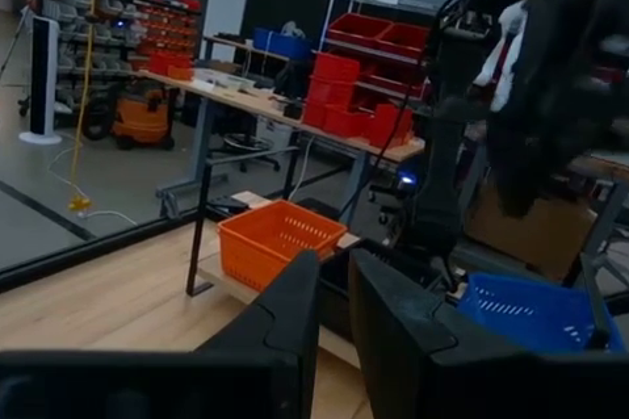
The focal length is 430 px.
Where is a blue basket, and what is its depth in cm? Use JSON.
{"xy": [535, 311], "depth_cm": 50.7}
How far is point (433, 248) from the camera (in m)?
0.610
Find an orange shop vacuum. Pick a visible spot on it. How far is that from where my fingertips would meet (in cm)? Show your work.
Where the fingertips would meet: at (339, 271), depth ≈ 11.0 cm
Orange shop vacuum: at (129, 113), depth ≈ 358.5 cm
Forward = object depth − fingertip depth = 358.5 − 11.0 = 347.5 cm
Right of the fingertips ≈ -145.1 cm
Down from the fingertips ≈ -72.3 cm
Distance = √(forward² + right² + down²) = √(347.5² + (-145.1)² + (-72.3)²) = 383.5 cm
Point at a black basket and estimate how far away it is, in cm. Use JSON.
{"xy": [332, 293], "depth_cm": 44.8}
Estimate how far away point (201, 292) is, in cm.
55.9
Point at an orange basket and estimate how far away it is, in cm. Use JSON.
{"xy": [277, 230], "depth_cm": 62.1}
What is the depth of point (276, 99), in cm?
282.7
